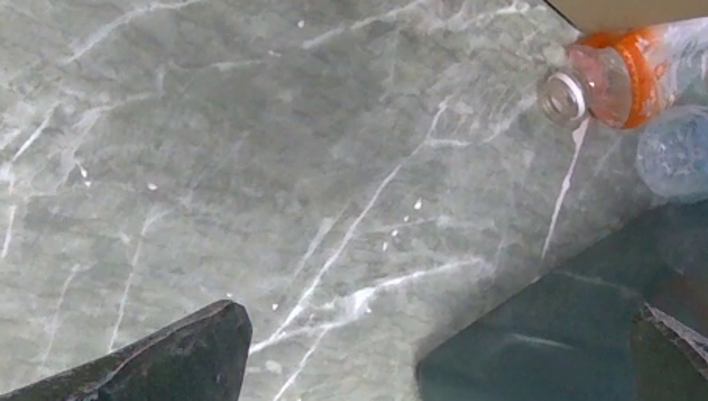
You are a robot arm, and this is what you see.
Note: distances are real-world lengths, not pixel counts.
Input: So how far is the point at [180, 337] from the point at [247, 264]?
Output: about 20.5 centimetres
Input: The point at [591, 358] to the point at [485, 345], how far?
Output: about 7.0 centimetres
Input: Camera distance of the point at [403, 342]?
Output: about 36.8 centimetres
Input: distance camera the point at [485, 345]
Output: about 34.7 centimetres
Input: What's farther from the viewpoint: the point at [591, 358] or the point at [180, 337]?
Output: the point at [591, 358]
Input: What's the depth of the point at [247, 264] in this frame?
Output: about 32.6 centimetres
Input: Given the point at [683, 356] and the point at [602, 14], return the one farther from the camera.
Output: the point at [602, 14]
